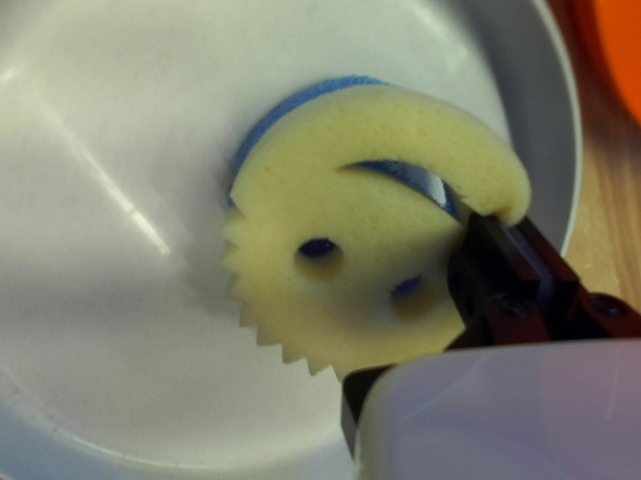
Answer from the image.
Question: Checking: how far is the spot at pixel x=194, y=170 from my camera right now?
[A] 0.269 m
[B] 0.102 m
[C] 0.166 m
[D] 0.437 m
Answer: C

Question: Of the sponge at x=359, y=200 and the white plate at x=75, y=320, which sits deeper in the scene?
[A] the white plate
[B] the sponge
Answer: A

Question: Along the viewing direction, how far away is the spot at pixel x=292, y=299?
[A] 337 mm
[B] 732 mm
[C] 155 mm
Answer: C

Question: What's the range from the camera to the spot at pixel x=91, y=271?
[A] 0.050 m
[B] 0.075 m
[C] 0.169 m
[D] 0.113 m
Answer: C

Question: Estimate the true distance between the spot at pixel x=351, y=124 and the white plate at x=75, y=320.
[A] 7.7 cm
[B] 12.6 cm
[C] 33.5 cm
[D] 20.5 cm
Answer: B

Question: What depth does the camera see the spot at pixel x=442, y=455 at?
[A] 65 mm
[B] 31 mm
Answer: A

